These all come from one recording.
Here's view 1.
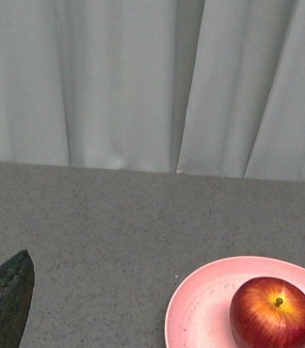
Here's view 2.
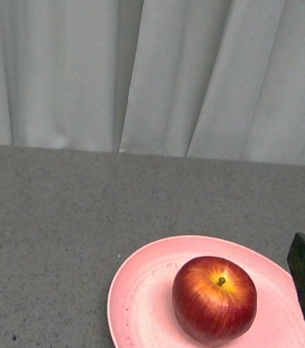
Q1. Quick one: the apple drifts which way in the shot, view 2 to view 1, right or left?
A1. right

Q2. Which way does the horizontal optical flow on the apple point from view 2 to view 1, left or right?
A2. right

